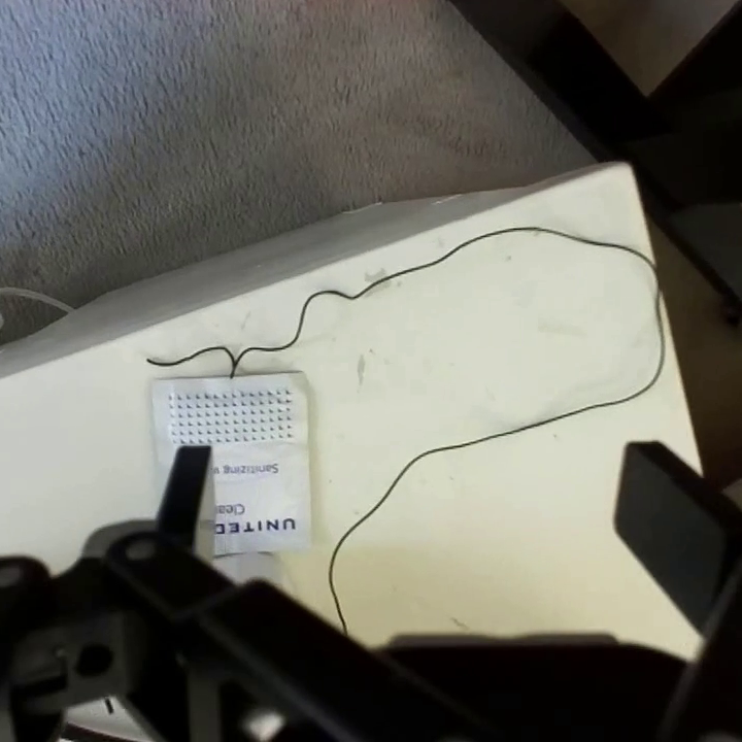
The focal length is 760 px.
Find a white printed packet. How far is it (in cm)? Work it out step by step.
Position in the image: (239, 415)
Edges: (229, 378), (237, 553)
Size in pixels = √((237 - 229)² + (553 - 378)²) = 175 px
True size ≈ 7.8 cm
Depth = focal length · true size / size in pixels = 760 · 7.8 / 175 = 33.9 cm
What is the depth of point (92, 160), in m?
0.93
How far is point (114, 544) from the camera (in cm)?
11.6
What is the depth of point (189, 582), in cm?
10.6
